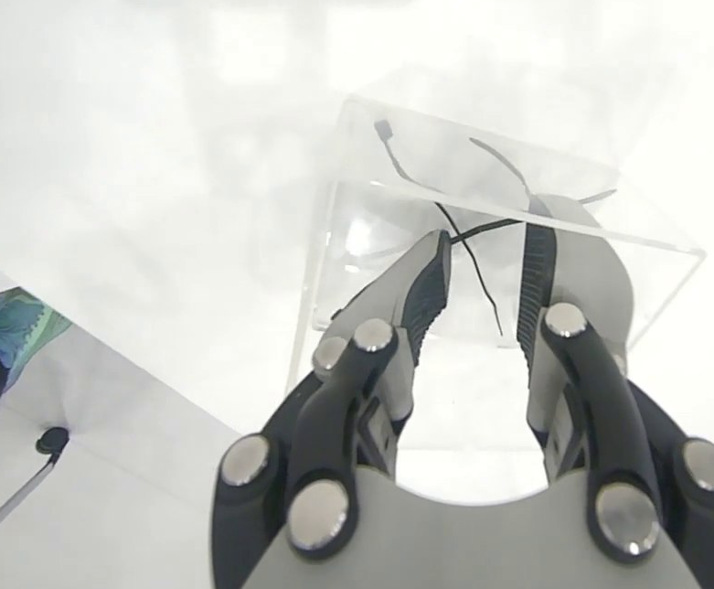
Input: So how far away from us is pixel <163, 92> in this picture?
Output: 0.115 m
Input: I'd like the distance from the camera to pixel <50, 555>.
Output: 1.975 m
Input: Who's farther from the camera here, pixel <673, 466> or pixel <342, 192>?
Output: Pixel <342, 192>
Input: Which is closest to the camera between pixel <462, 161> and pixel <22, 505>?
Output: Pixel <462, 161>
